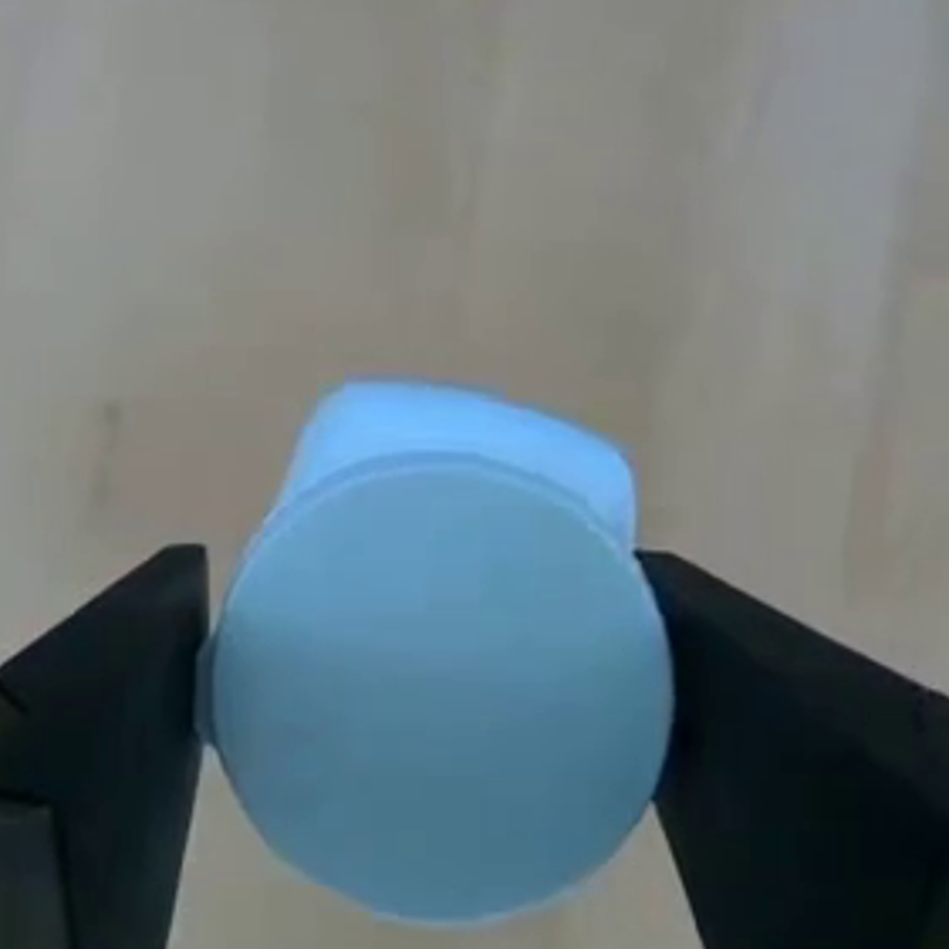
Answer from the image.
What width must the gripper clear to close on the white bottle? -> Around 1.5 in.
How far is the white bottle from where the picture was taken? -> Around 3.7 in.
